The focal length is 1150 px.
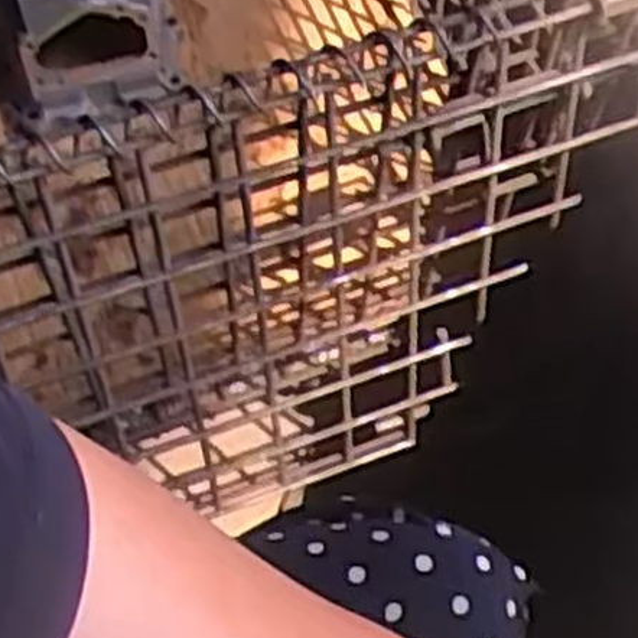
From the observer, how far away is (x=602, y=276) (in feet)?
2.804

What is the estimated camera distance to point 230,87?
0.596m

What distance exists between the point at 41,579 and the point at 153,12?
81.2 centimetres

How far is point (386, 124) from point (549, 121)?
0.140m

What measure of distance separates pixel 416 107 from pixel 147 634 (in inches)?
16.91

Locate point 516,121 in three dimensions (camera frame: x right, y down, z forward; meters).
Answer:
(0.127, -0.127, 0.738)

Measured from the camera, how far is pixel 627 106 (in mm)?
720

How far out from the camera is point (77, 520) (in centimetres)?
26.3

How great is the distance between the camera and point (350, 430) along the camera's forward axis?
868mm

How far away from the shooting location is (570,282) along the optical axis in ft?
2.772

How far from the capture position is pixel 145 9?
0.976 metres

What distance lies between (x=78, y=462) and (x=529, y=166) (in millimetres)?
519

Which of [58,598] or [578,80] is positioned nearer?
[58,598]

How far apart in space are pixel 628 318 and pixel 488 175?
0.751ft

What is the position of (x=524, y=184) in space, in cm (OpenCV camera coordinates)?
(13.6, -8.9, 75.6)

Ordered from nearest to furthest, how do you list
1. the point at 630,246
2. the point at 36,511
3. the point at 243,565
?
1. the point at 36,511
2. the point at 243,565
3. the point at 630,246

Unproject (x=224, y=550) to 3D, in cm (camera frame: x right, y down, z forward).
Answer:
(-2.5, 6.0, 30.0)

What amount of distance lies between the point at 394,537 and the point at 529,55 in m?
0.310

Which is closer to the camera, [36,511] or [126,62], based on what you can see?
[36,511]

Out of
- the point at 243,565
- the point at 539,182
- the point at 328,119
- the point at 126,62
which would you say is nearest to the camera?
the point at 243,565

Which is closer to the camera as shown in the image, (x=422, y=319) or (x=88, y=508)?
(x=88, y=508)

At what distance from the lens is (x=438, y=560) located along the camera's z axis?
1.738 ft

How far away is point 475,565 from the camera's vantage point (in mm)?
537
